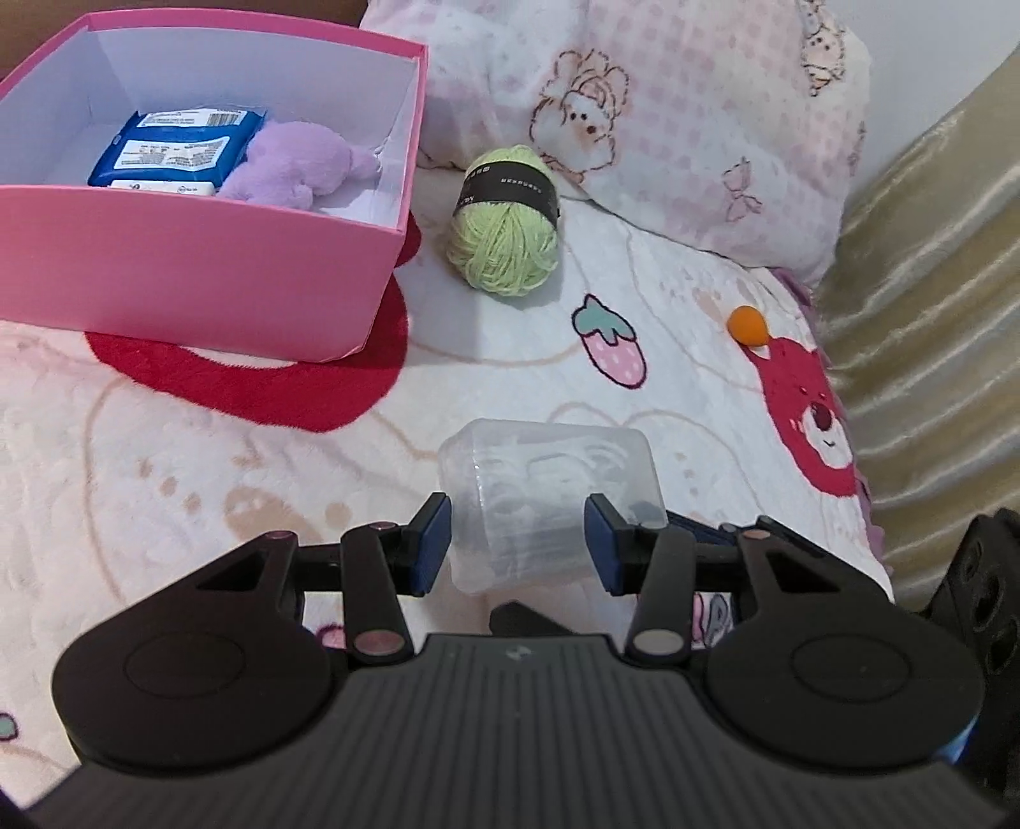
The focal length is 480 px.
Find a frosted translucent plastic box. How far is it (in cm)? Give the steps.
Location: (518, 484)
Endpoints: (543, 423), (563, 581)
Span in the image = √((563 - 543)² + (581 - 423)²) = 159 px
True span ≈ 5.6 cm
Distance from the camera = focal length · true span / span in the image = 480 · 5.6 / 159 = 16.9 cm
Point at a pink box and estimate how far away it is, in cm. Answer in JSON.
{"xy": [196, 271], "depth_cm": 16.9}
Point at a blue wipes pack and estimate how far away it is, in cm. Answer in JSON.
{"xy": [185, 145], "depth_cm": 24.2}
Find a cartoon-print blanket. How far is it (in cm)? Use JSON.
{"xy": [125, 484], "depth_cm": 16.8}
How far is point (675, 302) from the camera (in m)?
0.43
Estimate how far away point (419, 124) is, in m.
0.22
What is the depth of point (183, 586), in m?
0.06
